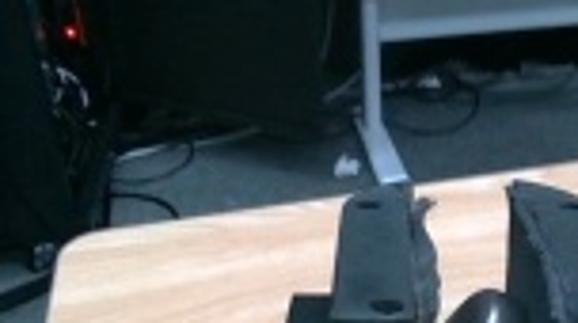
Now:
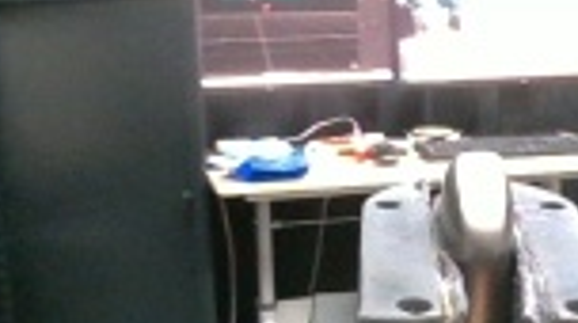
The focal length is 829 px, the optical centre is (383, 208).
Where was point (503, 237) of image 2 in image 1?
moved
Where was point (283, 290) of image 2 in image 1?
out of view
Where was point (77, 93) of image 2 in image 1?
out of view
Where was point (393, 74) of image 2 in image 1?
out of view
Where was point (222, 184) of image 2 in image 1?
out of view
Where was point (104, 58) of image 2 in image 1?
out of view
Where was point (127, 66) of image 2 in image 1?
out of view
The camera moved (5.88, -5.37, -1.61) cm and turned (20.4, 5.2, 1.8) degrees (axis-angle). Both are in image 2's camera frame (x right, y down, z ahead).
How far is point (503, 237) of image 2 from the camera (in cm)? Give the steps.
In image 1: it moved, so can't triangulate
Estimated depth ~ 9.4 cm
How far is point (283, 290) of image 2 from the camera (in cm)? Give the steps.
In image 1: out of view, so can't triangulate
Estimated depth ~ 212.1 cm
